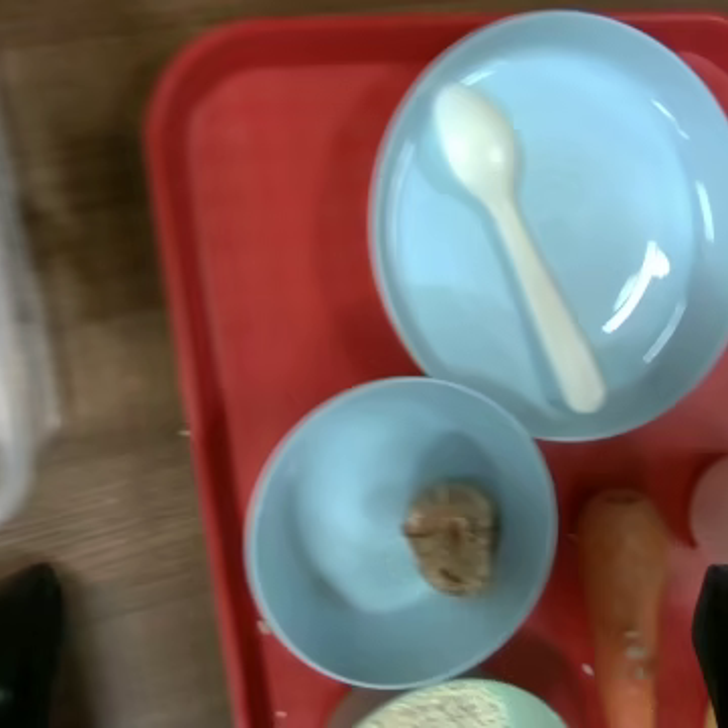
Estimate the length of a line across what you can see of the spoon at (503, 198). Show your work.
Real span ≈ 15.6 cm
Edges: (452, 85), (599, 408)
Span in the image = √((599 − 452)² + (408 − 85)²) = 355 px
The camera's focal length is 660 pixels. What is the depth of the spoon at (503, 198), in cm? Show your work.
Depth = focal length × real span / span in the image = 660 × 15.6 / 355 = 29.0 cm
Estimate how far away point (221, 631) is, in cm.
26.4
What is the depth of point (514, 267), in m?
0.29
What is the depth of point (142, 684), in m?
0.27
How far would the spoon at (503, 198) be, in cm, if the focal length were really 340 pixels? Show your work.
Depth = focal length × real span / span in the image = 340 × 15.6 / 355 = 14.9 cm
